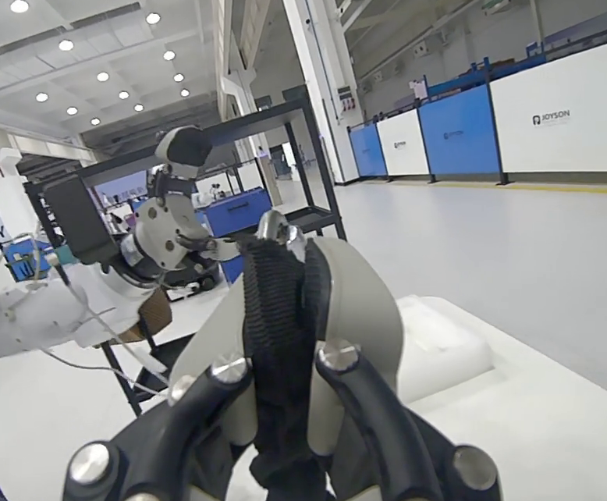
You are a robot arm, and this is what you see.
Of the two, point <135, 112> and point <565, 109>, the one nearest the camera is point <565, 109>.
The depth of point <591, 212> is 8.5 feet.
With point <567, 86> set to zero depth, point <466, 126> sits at 3.4 feet.
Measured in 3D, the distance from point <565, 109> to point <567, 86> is 0.6 feet.
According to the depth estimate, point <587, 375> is 4.1 feet from the camera.
